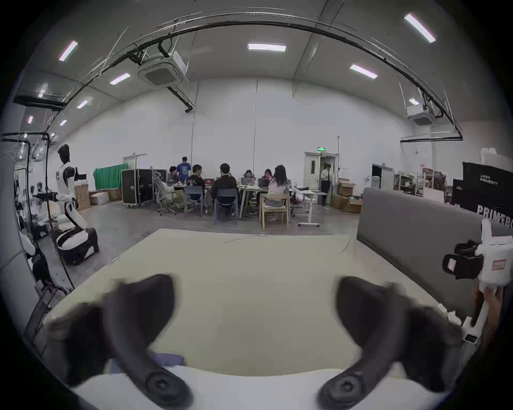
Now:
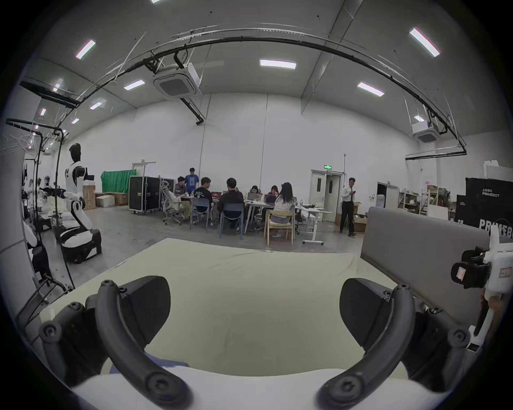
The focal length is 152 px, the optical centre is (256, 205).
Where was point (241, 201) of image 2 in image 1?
[235, 186]
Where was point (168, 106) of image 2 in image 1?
[155, 97]
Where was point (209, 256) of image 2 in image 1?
[203, 244]
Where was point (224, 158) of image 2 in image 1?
[216, 144]
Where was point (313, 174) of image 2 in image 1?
[307, 157]
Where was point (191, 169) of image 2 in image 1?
[184, 158]
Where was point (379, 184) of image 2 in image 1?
[374, 166]
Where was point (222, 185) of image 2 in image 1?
[216, 171]
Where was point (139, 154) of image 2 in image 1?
[130, 147]
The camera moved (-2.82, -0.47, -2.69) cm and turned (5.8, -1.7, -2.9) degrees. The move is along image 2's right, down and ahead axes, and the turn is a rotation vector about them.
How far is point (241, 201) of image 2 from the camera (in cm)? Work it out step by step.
Same point in image 1: (235, 186)
Lens distortion: small
Without the rotation = (235, 186) rotated by (-5.8, 1.7, 2.9) degrees = (240, 201)
Parallax in x = 240 − 241 = -1 px, too small to triangulate
Depth ≈ 304.3 cm
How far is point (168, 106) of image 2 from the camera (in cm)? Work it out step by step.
Same point in image 1: (155, 97)
Lens distortion: too large to triangulate
Depth ≈ 566.6 cm
